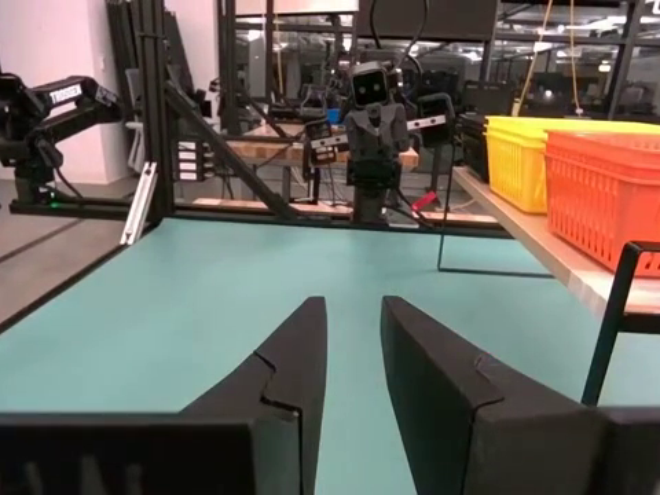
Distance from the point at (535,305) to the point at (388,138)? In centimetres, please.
27.2 centimeters
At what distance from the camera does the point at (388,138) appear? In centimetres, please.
55.3 centimeters
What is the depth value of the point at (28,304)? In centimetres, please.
49.7 centimeters
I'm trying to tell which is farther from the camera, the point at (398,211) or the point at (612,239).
the point at (398,211)
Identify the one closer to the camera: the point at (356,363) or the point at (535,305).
the point at (356,363)
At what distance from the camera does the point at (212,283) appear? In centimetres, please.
55.6 centimeters
